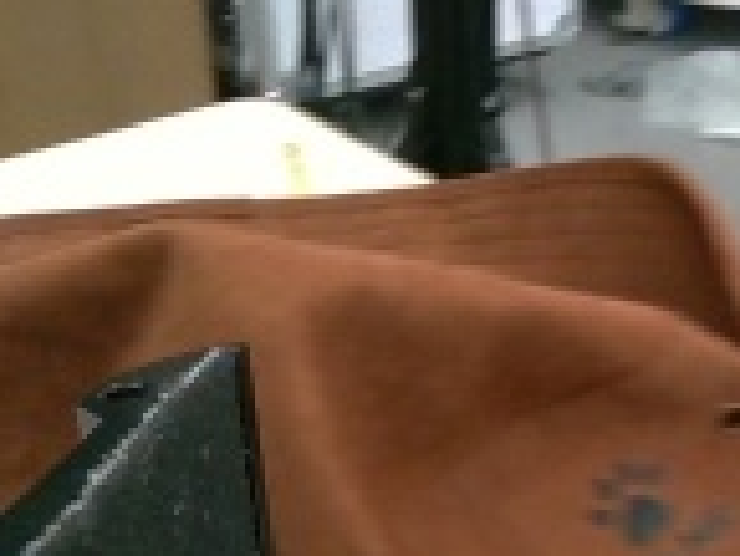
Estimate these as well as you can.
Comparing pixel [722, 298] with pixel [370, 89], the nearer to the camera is pixel [722, 298].
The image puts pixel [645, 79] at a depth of 259.8 centimeters.
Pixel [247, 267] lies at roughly 20.0 centimeters from the camera.
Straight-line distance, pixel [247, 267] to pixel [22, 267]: 4.1 centimeters.
